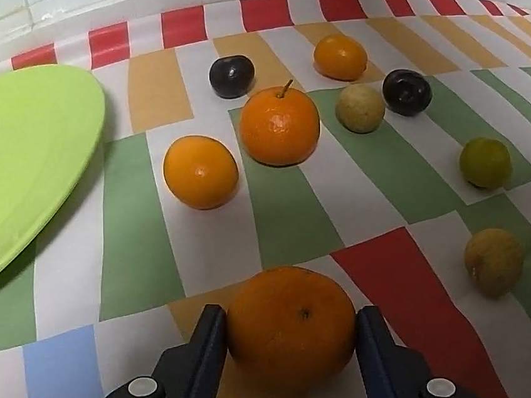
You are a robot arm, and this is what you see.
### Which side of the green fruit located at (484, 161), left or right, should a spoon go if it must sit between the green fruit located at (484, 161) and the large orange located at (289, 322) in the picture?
left

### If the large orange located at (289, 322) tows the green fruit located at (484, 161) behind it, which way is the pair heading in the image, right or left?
left

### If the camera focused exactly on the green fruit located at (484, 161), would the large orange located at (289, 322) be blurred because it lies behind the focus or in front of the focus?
in front of the focus

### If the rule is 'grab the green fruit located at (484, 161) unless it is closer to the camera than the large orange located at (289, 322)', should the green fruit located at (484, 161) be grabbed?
yes

